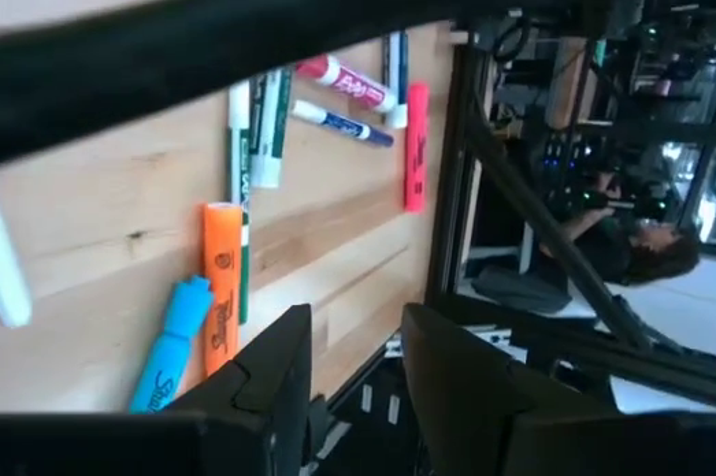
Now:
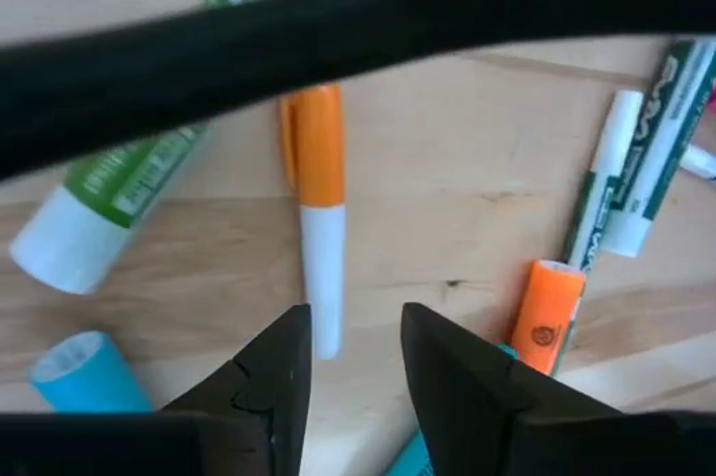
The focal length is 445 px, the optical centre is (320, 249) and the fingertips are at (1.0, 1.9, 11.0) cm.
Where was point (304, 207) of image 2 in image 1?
out of view
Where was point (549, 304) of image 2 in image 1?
[222, 235]
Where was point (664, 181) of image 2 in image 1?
[279, 127]
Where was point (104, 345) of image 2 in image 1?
out of view
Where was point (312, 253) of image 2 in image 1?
out of view
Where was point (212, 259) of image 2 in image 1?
out of view
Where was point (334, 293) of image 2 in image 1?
[8, 266]
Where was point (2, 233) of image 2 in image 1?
out of view
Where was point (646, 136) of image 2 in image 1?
[260, 95]
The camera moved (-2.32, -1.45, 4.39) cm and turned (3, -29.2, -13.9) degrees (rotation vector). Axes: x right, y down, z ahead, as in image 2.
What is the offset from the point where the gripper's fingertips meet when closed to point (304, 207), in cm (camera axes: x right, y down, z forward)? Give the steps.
Same point in image 1: out of view, so can't triangulate
Estimated depth ~ 11.8 cm
Right of the camera = (x - centre x) * depth / focal length = (304 - 320) * 11.8 / 445 = -0.4 cm
Down from the camera = (y - centre y) * depth / focal length = (207 - 249) * 11.8 / 445 = -1.1 cm
From the fingertips = (right, down, depth) - fingertips = (-0.4, -1.1, 11.8) - (1.0, 1.9, 11.0) = (-1.4, -3.0, 0.8) cm
Is that point where the fingertips would close? no
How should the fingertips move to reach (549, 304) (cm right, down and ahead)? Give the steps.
Same point in image 1: (222, 235)
Lens distortion: small
With the camera's turn undone = (222, 235) rotated by (-3, 29.2, 13.9) degrees = (455, 263)
Parallax in x = 455 - 549 = -94 px
Pixels from centre = 455 - 320 = 135 px
Depth = (focal length * move right - pixels from centre * move ahead) / parallax = (445 * (-2.32) - 135 * 4.39) / (-94) = (-1032.4 - 592.65) / (-94) = -1625.05 / (-94) = 17.3 cm
Right of the camera = (x - centre x) * depth / focal length = (549 - 320) * 17.3 / 445 = 8.9 cm
Down from the camera = (y - centre y) * depth / focal length = (304 - 249) * 17.3 / 445 = 2.1 cm
From the fingertips = (right, down, depth) - fingertips = (8.9, 2.1, 17.3) - (1.0, 1.9, 11.0) = (7.9, 0.2, 6.3) cm
Is that point where the fingertips would close? no
